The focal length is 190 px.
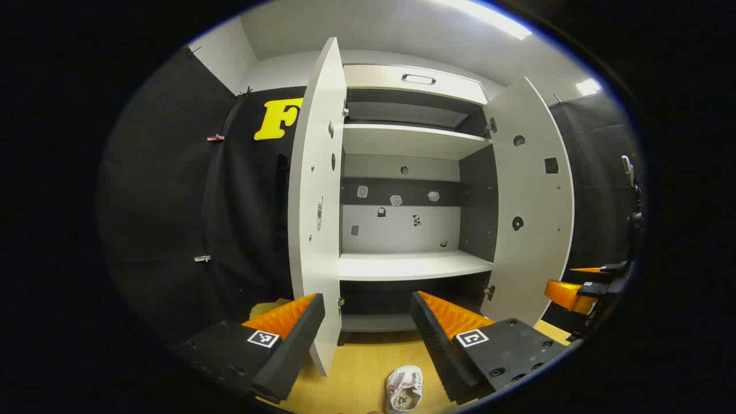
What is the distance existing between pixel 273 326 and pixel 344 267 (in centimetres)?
41.3

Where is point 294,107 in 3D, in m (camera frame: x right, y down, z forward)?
(-0.395, -0.624, 0.811)

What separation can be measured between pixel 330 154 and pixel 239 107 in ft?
3.458

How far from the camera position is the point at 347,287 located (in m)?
0.671

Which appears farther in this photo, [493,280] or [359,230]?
[359,230]

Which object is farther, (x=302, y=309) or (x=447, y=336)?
(x=302, y=309)

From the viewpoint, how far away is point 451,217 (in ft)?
2.320

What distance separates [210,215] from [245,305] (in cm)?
60.0

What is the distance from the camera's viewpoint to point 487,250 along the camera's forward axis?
1.626 feet

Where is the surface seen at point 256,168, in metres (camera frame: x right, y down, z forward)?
(-0.548, -0.224, 0.784)

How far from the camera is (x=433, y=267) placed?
48.6cm

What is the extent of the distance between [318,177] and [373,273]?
0.320 meters

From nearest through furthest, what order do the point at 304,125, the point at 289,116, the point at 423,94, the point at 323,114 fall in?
the point at 304,125, the point at 323,114, the point at 423,94, the point at 289,116

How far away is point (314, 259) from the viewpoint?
24.1 cm

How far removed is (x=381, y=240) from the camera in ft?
2.302

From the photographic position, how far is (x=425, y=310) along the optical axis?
0.108 meters

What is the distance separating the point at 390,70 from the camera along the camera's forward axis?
18.35 inches
